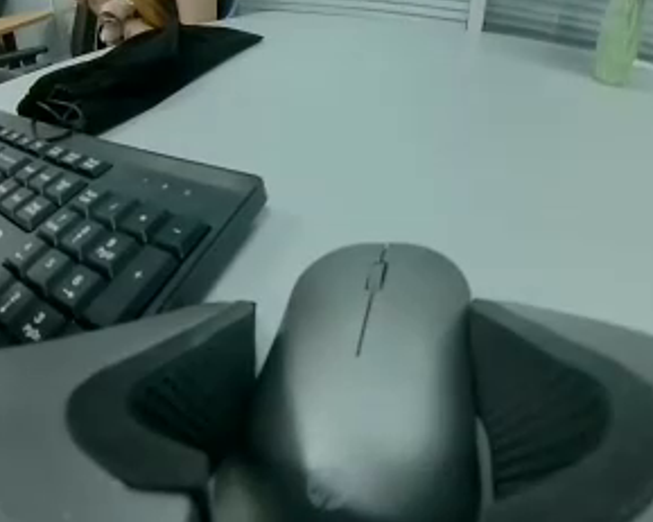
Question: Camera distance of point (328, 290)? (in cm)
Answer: About 10.0 centimetres from the camera.

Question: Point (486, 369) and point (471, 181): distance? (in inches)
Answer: I get 5.1 inches.

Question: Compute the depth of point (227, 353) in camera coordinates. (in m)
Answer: I'd say 0.086 metres.

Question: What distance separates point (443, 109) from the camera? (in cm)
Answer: The depth is 25.2 centimetres.

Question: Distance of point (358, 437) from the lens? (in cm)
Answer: I'd estimate 7.7 centimetres.

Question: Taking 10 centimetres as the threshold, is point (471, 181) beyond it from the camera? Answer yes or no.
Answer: yes

